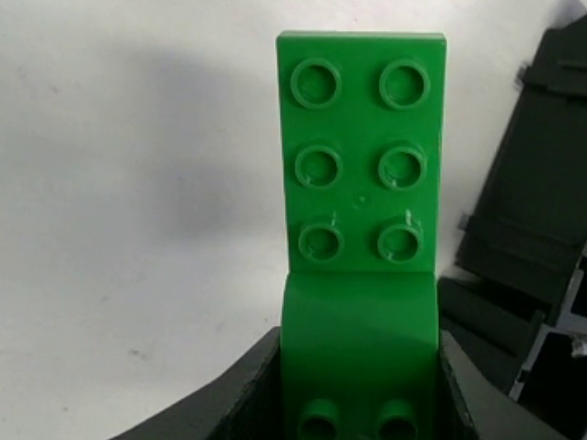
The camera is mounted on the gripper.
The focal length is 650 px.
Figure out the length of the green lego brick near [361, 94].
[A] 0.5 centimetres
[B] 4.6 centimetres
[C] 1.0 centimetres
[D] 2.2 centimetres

B

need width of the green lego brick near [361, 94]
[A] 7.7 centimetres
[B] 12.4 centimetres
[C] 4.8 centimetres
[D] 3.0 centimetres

D

